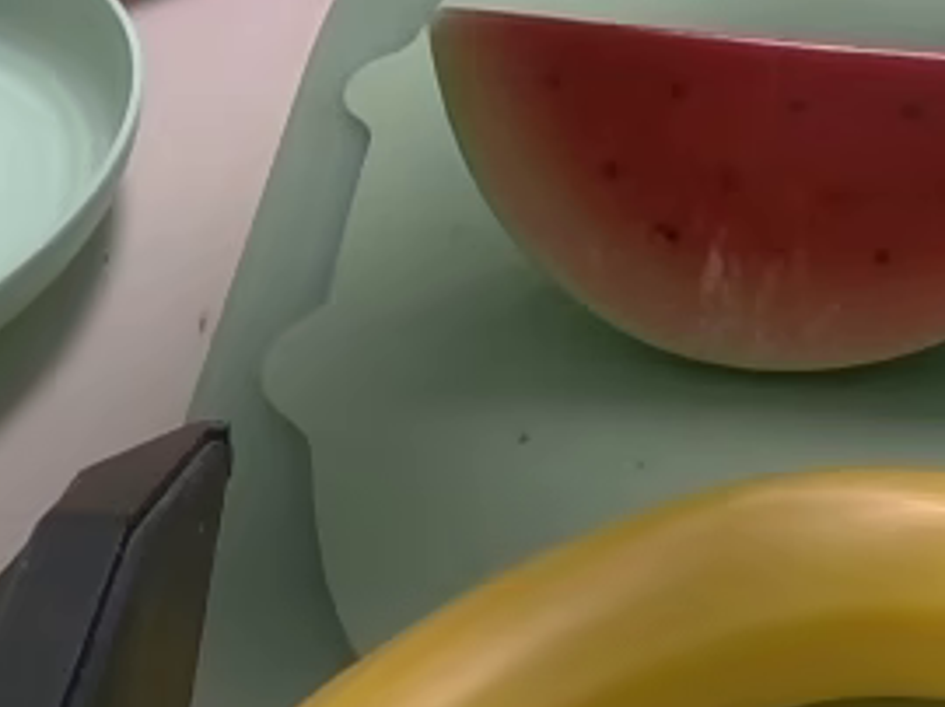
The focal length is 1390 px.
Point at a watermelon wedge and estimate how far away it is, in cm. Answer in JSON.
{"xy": [764, 204], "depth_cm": 24.9}
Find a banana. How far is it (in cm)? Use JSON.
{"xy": [726, 607], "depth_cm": 20.0}
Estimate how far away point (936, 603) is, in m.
0.202
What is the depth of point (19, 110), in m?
0.345
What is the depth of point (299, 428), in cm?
27.1
